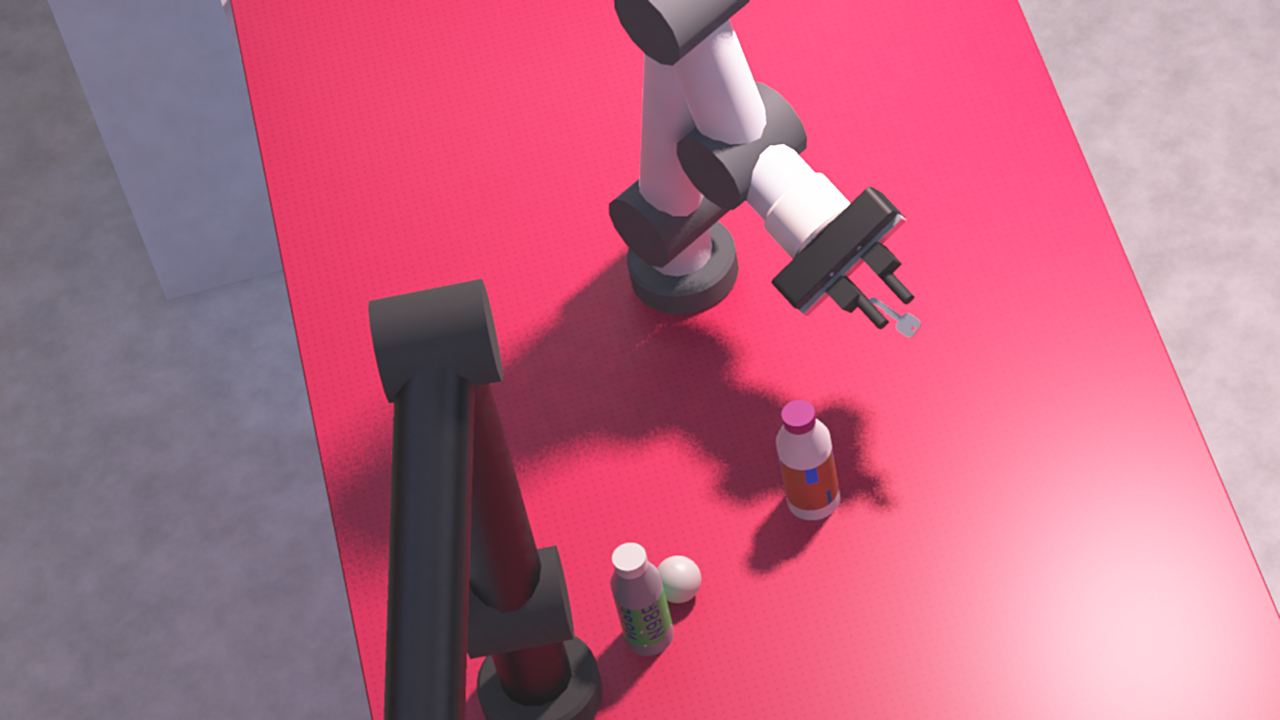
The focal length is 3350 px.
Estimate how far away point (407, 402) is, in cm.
262.9
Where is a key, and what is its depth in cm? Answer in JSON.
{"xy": [902, 320], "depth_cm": 302.5}
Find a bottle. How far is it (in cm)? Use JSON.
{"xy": [640, 601], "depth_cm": 297.2}
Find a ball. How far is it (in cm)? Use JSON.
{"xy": [679, 578], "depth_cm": 303.8}
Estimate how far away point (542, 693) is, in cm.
296.5
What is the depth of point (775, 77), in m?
3.473
